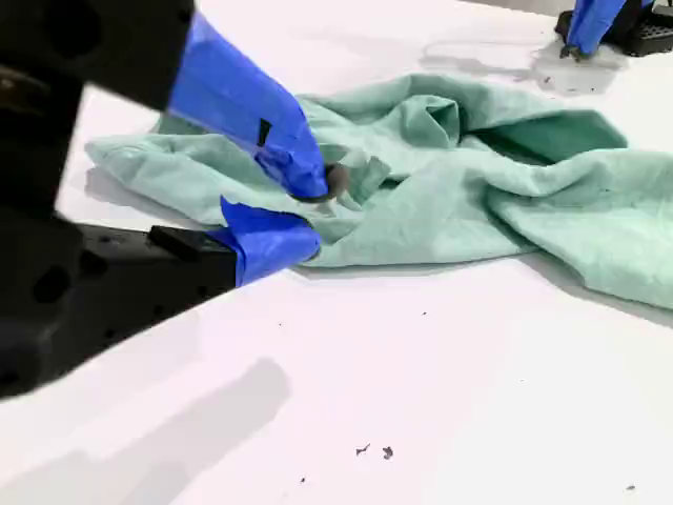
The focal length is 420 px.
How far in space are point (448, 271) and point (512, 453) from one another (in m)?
0.056

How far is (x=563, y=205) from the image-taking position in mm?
136

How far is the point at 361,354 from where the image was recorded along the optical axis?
111 millimetres

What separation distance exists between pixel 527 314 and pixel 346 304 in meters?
0.052

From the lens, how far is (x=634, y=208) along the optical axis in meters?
0.135

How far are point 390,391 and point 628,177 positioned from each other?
10.4 centimetres

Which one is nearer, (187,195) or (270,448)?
(270,448)

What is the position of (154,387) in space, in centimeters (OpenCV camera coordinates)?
(-4.7, 3.3, 10.5)

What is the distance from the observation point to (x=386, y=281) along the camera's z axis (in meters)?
0.129

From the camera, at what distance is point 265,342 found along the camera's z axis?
0.374 feet

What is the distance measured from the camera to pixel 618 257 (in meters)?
0.119

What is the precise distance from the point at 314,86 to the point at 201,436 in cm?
19.7

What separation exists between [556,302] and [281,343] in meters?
0.081

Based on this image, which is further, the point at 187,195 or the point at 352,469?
the point at 187,195

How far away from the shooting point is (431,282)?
12.8 cm

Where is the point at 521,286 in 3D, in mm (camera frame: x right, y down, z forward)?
(55, 9, 126)

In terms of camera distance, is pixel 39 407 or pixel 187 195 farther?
pixel 187 195

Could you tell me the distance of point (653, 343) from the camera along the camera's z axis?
0.111m

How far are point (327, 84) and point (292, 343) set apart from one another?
17.4 cm

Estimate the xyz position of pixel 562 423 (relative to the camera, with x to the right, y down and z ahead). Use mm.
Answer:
(52, 39, 96)

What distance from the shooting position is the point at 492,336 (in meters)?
0.114
